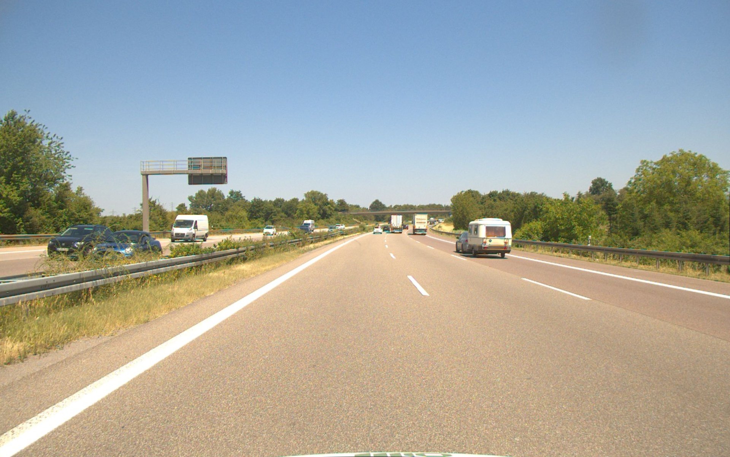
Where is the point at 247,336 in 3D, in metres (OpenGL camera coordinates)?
(-1.72, -1.49, -8.55)

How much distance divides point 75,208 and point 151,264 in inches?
1844

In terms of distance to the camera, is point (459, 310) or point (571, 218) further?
point (571, 218)

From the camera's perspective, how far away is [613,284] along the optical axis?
18.1 meters

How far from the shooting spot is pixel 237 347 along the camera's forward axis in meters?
7.77

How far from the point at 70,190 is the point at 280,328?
5176 cm

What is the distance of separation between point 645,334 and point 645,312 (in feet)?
9.05

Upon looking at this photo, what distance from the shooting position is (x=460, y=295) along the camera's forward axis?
1433cm

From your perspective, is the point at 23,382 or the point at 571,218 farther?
the point at 571,218

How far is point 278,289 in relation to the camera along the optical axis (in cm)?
1520

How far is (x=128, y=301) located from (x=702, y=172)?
79026mm

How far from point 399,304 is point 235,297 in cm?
360

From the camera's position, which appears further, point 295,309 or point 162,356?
point 295,309

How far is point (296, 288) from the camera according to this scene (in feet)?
50.3

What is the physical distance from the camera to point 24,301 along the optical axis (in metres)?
8.81

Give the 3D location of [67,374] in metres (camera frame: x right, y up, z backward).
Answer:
(-3.13, -1.48, -6.34)

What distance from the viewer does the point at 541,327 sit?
977 centimetres

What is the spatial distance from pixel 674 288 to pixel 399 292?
26.6 ft

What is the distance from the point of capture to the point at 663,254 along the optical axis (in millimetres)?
25999

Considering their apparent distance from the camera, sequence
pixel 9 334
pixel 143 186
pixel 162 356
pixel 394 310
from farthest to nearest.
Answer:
pixel 143 186 > pixel 394 310 > pixel 9 334 > pixel 162 356

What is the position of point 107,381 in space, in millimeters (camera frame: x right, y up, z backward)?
(-2578, -1454, -5994)

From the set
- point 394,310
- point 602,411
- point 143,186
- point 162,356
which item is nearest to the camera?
point 602,411

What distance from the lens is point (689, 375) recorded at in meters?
6.66
